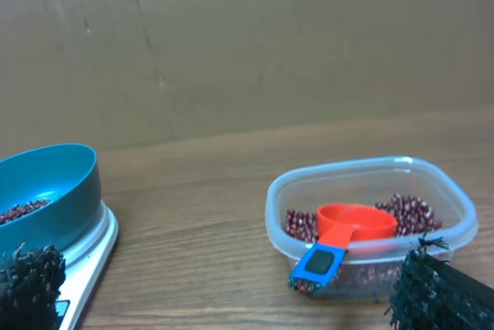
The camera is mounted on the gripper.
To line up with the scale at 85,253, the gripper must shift left.
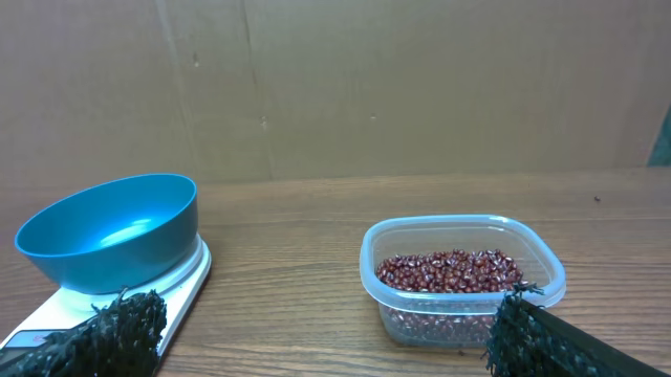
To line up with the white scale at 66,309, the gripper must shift left.
